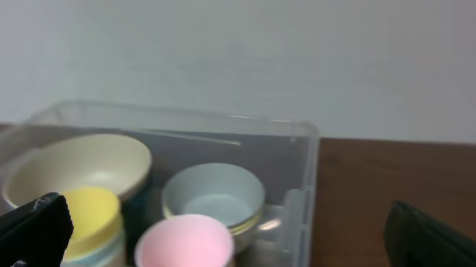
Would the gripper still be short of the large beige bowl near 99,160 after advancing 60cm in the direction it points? no
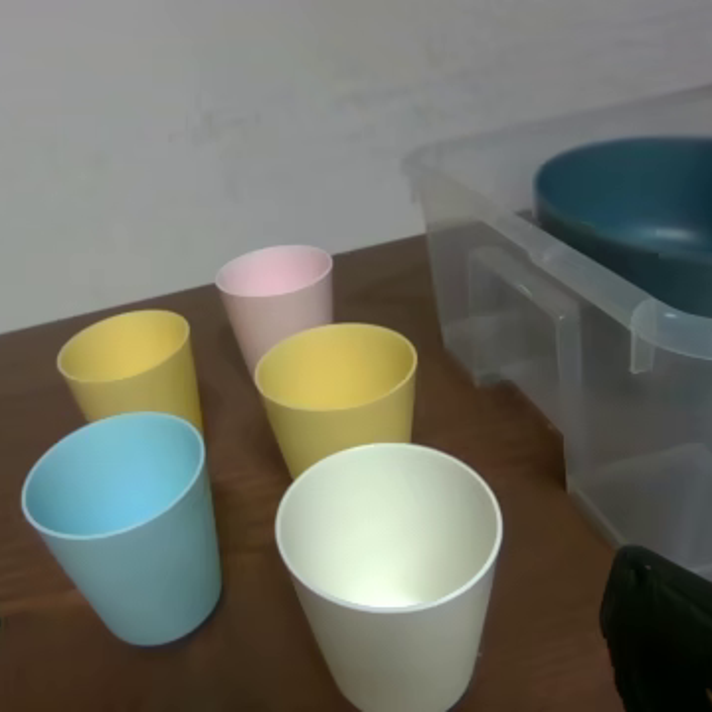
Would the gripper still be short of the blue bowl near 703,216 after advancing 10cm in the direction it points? yes
